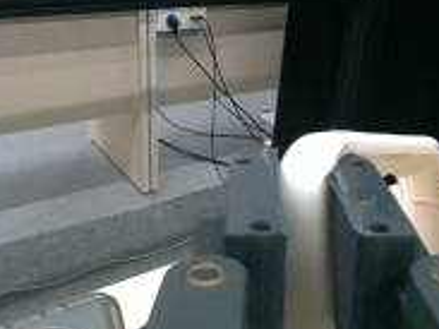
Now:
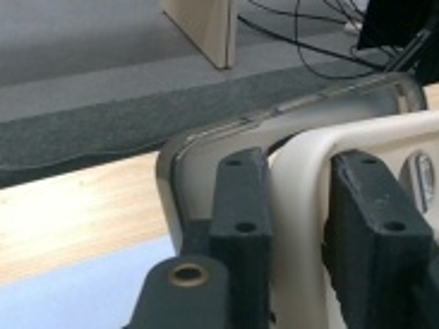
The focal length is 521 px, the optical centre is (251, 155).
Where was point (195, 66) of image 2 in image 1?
[121, 192]
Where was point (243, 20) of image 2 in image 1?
[167, 144]
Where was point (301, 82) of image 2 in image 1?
[222, 200]
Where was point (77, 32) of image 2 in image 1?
[7, 167]
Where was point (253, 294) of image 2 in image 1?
on the gripper
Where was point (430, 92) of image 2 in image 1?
hidden
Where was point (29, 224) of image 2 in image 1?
out of view
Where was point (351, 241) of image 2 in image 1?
on the gripper
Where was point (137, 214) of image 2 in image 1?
out of view
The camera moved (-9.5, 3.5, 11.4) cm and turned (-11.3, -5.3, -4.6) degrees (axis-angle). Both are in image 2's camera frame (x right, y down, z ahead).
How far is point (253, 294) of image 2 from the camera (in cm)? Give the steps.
In image 1: it moves with the camera, so can't triangulate
Depth ≈ 7.9 cm
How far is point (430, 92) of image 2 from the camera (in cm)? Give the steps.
In image 1: hidden, so can't triangulate
Depth ≈ 47.6 cm
